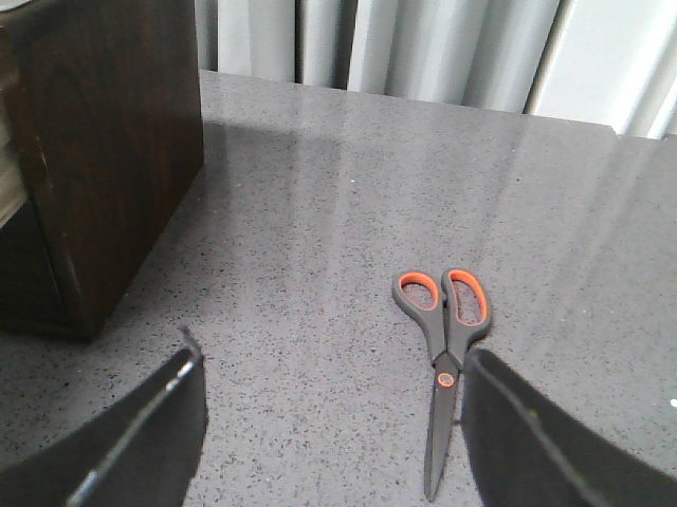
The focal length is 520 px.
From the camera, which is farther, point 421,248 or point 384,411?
point 421,248

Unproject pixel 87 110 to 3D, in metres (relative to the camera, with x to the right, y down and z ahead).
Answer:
(-0.145, -0.075, 0.297)

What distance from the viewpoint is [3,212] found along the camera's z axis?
0.853 feet

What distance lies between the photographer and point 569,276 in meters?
0.460

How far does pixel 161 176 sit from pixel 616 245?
1.391 feet

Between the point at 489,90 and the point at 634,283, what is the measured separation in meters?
0.373

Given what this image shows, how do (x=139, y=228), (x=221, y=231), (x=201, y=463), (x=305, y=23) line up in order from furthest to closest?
(x=305, y=23)
(x=221, y=231)
(x=139, y=228)
(x=201, y=463)

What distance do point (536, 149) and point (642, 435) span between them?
39.7 cm

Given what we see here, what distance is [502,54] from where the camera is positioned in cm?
69.6

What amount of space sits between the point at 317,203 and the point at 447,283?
0.159 meters

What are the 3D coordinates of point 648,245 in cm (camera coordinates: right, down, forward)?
(29.9, 0.3, 50.9)

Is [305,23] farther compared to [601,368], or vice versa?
[305,23]

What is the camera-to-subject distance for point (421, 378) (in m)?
0.357

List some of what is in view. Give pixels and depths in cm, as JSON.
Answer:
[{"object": "grey counter", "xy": [318, 211], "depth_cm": 50.1}, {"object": "scissors", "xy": [443, 338], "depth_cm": 37.5}]

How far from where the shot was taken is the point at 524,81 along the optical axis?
707 mm

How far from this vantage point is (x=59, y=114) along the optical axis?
0.271 metres

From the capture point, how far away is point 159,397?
8.8 cm

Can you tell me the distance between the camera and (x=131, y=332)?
36.2 centimetres
